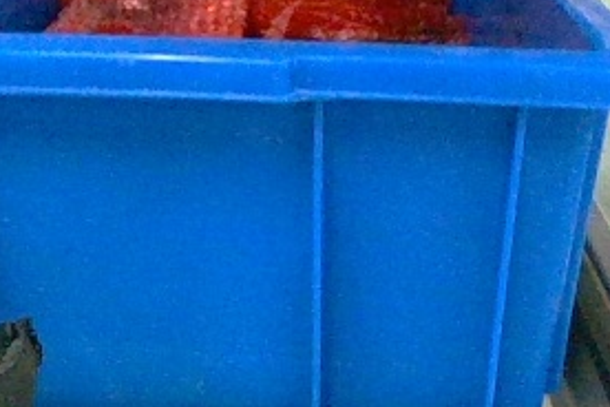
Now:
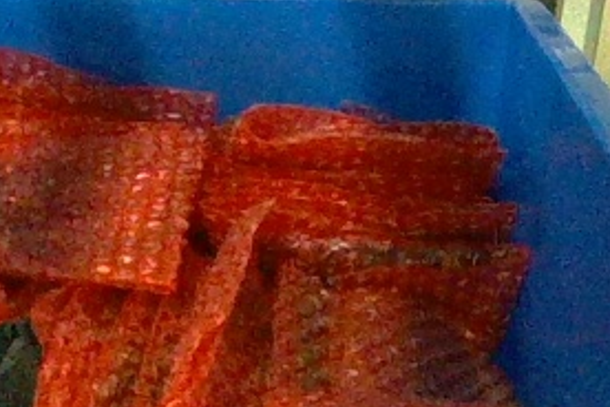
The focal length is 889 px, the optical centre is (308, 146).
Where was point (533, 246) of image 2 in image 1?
[472, 31]
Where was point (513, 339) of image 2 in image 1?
hidden
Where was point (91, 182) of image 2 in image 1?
out of view
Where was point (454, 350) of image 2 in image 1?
hidden
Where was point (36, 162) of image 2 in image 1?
out of view
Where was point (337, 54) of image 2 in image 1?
out of view
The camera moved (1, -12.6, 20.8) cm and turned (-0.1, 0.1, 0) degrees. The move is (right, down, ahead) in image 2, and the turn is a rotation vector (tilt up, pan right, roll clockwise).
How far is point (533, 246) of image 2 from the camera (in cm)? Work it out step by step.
In image 1: (472, 31)
Lens distortion: small
Corrected for the turn = (472, 31) rotated by (0.1, -0.1, 0) degrees = (470, 29)
Shift in y = 29 - 246 = -217 px
Pixels from centre = 29 - 146 = -117 px
Depth = (focal length * move down - pixels from centre * move ahead) / shift = (889 * (-12.6) - (-117) * 20.8) / (-217) = (-11201.4 - (-2433.6)) / (-217) = -8767.8 / (-217) = 40.4 cm
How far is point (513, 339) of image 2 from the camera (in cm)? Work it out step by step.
In image 1: hidden, so can't triangulate
Depth by eye ≈ 41.3 cm
